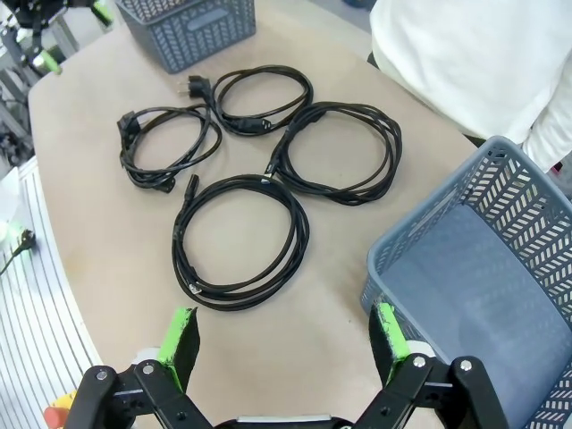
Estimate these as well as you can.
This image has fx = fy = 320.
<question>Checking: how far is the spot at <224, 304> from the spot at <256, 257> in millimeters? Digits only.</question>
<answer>66</answer>
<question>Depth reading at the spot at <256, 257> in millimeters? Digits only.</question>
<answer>378</answer>
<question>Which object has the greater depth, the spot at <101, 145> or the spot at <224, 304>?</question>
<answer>spot at <101, 145></answer>
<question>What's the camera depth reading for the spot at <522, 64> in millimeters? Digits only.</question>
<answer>319</answer>
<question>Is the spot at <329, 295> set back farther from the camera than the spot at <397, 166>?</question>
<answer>No</answer>
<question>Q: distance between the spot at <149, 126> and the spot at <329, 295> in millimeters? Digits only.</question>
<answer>378</answer>
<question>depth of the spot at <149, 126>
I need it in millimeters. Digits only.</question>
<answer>474</answer>
